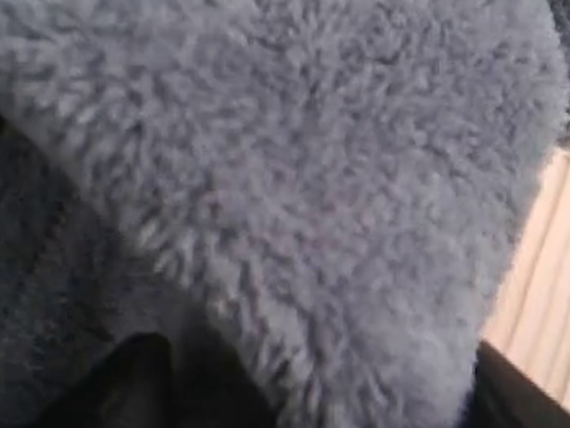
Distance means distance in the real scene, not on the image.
pixel (98, 258) ↔ pixel (26, 276) distance:
12mm
pixel (247, 247) distance to camera:
90mm
depth reading for pixel (487, 84):
112mm
